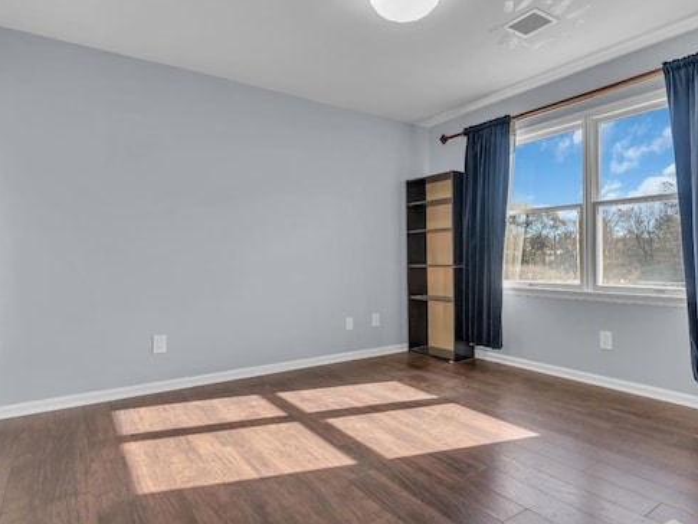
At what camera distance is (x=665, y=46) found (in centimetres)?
284

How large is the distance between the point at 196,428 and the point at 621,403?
2681mm

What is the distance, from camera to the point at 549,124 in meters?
3.59

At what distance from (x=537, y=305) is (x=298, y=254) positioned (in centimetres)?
211

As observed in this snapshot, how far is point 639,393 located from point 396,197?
106 inches

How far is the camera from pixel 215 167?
349cm

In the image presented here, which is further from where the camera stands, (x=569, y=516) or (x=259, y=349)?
(x=259, y=349)

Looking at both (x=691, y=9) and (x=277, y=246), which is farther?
(x=277, y=246)

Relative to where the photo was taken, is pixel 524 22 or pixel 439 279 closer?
pixel 524 22

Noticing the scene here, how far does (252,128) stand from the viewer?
368cm

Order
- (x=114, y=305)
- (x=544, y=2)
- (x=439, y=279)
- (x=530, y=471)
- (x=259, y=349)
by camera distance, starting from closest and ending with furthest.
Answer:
(x=530, y=471), (x=544, y=2), (x=114, y=305), (x=259, y=349), (x=439, y=279)

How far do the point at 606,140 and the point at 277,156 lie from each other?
2.62 metres

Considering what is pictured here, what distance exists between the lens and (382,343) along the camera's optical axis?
446cm

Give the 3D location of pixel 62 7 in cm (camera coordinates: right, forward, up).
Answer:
(-167, 255, 148)

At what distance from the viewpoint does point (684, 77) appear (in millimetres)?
2659

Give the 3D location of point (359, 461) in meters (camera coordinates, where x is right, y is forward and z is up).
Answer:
(0.05, 2.11, -0.96)

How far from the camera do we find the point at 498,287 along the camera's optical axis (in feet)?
12.6

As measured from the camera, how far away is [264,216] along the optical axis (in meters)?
3.73

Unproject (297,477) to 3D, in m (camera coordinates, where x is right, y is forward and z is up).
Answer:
(-0.23, 1.98, -0.96)

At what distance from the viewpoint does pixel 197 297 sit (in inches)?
134

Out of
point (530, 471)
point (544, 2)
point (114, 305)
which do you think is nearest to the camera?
point (530, 471)

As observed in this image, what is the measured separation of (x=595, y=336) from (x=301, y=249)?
2.47 m

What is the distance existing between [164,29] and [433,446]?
296cm
